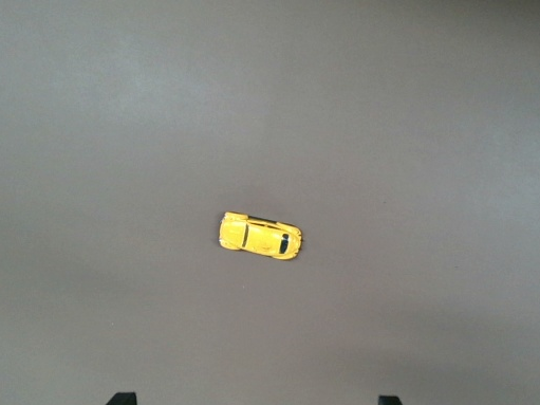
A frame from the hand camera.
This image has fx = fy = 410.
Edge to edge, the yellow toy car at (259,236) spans 45 mm.
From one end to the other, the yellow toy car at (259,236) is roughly 105 mm.
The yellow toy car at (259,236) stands 38 mm high.
